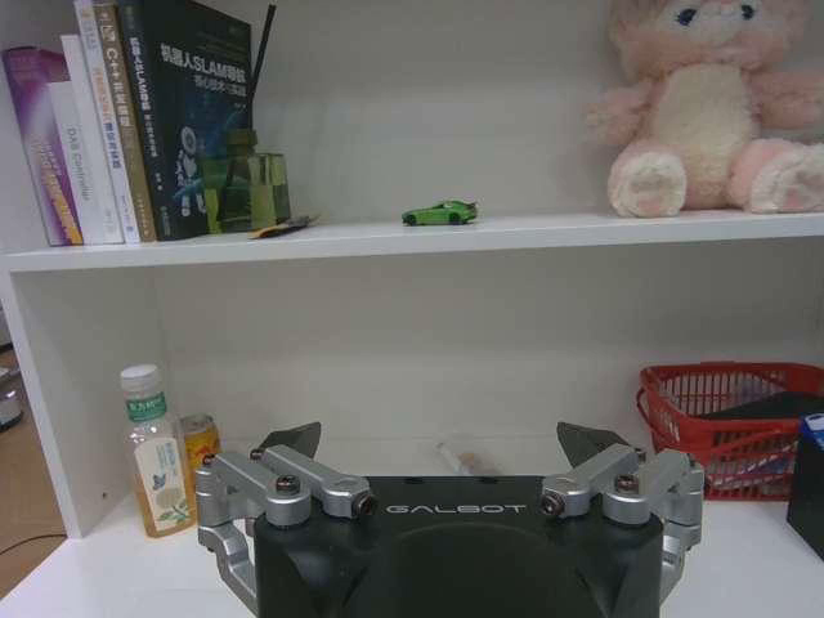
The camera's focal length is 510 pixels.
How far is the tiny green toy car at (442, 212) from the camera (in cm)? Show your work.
Actual size ≈ 7.8 cm
Endpoints: (404, 214), (476, 212)
Apparent size = √((476 - 404)² + (214 - 212)²) = 72 px
Depth = focal length · actual size / apparent size = 510 · 7.8 / 72 = 55.2 cm
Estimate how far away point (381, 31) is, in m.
0.645
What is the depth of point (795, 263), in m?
0.684
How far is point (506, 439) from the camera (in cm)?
77.7
